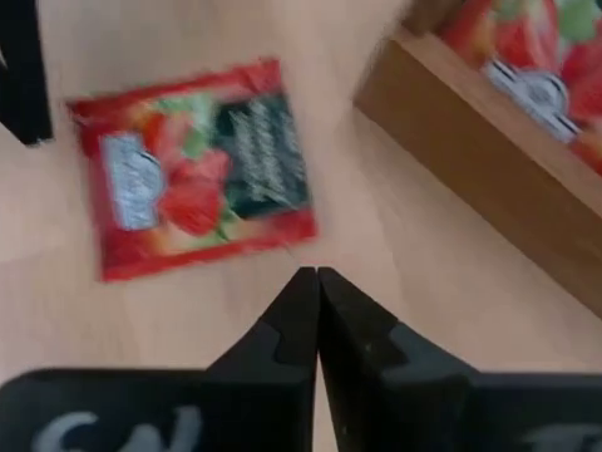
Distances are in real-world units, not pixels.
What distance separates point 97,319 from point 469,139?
0.13 metres

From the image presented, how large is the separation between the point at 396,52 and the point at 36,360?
0.491ft

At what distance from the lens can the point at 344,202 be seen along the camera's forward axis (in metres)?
0.15

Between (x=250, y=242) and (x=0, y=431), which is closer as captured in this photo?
(x=0, y=431)

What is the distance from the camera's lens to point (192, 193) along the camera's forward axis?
5.58 inches

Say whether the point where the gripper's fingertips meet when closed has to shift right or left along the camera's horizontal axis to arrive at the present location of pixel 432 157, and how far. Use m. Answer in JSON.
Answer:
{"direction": "right", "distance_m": 0.039}

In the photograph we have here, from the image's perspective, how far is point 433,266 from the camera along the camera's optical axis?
0.482 ft

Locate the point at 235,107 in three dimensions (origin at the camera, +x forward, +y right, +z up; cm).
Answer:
(14.5, -2.4, 4.2)

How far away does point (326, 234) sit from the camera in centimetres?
14.5

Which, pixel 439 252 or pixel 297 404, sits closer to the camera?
pixel 297 404

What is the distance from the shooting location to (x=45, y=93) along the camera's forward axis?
0.11 m

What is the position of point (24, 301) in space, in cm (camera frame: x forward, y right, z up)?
(13.6, -9.6, -2.6)

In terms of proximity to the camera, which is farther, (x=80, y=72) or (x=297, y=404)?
(x=80, y=72)

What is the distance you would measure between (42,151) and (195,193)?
0.06m

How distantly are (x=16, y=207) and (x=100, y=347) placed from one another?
5.7 cm

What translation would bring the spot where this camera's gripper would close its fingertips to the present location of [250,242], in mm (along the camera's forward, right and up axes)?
(33, -22, 13)

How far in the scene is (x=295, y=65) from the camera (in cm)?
14.8

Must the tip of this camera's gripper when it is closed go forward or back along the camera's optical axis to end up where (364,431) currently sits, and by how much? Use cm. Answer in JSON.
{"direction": "back", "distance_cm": 4.5}

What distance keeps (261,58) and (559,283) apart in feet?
0.44

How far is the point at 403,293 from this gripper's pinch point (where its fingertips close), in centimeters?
4.8

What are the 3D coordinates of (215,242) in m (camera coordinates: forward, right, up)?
(0.142, -0.030, -0.006)

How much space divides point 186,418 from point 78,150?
133mm

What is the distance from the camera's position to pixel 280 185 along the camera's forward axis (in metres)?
0.14

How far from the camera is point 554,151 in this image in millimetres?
102

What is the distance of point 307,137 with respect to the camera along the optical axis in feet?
0.48
